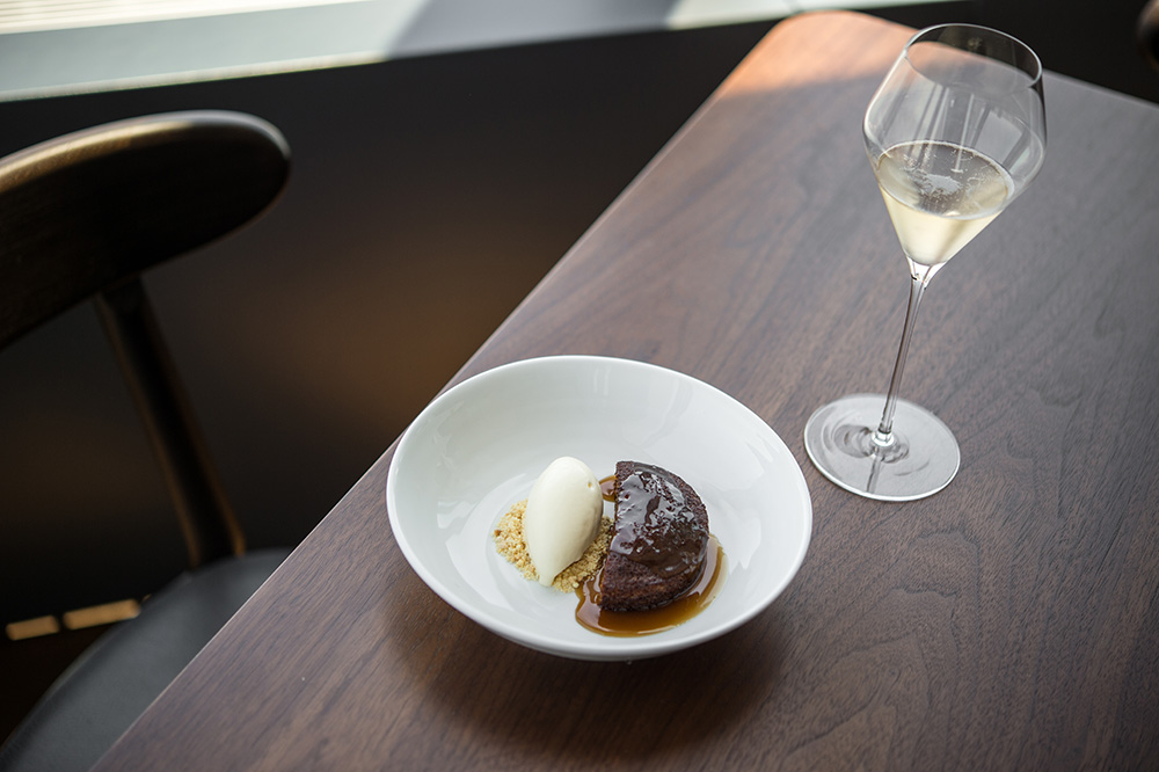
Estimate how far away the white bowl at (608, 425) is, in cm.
59.4
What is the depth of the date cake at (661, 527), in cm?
52.7
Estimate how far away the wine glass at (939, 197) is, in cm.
56.7
